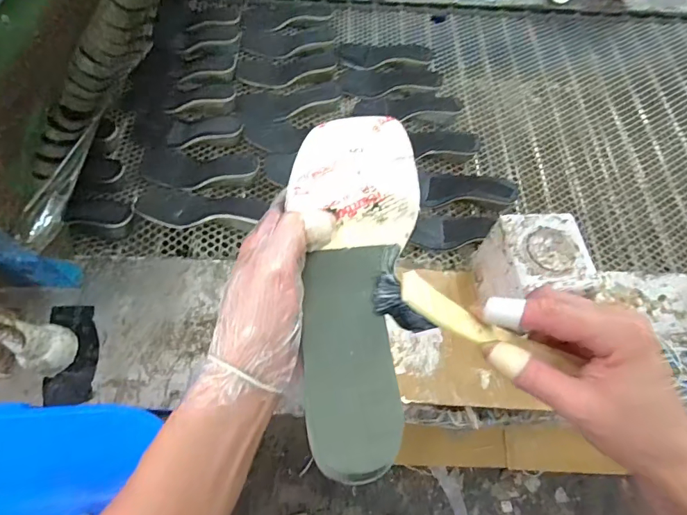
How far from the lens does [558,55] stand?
1.027 metres

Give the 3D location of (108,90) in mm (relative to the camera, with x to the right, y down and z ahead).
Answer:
(-403, -287, 732)

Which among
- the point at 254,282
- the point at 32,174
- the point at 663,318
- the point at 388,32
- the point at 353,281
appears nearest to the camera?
the point at 254,282

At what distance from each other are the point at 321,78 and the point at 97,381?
722 millimetres

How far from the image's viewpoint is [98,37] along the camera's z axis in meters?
0.751

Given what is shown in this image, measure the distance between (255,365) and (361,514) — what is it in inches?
46.58

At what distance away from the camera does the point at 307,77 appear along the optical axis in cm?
92.3

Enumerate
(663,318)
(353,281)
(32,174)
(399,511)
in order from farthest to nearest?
(399,511) → (663,318) → (32,174) → (353,281)

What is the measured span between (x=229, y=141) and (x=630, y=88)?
0.919 m

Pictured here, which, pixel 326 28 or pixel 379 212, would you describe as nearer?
pixel 379 212

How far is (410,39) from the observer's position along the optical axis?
102.5 centimetres

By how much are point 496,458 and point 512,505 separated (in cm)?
12.4

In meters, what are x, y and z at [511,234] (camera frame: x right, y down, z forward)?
(0.215, -0.030, 0.546)

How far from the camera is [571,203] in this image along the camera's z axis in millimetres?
822

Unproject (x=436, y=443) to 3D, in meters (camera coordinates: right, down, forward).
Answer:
(0.277, 0.554, 1.269)

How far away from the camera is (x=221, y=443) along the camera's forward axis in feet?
0.719

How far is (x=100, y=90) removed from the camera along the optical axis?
729mm

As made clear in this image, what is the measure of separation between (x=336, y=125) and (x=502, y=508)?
1.293 m

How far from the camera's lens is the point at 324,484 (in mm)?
1217

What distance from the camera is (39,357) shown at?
586 mm

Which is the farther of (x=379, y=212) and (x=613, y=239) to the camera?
(x=613, y=239)

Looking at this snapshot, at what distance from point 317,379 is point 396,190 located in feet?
0.389

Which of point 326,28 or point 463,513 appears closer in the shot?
point 326,28
